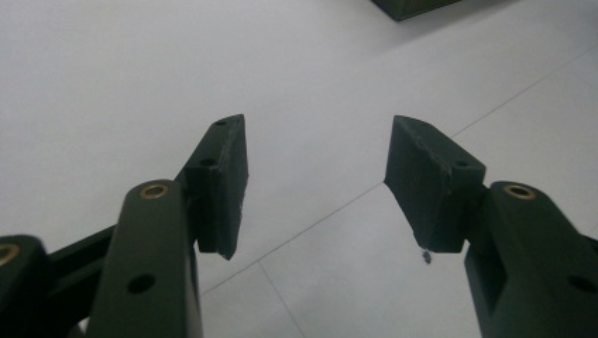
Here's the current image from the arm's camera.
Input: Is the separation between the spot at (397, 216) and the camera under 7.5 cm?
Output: no
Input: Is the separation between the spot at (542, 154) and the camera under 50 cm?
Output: yes
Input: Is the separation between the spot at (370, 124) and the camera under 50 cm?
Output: yes
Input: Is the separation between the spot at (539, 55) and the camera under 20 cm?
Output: no
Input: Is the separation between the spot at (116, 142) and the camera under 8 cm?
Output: no
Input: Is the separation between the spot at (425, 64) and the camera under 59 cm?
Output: yes
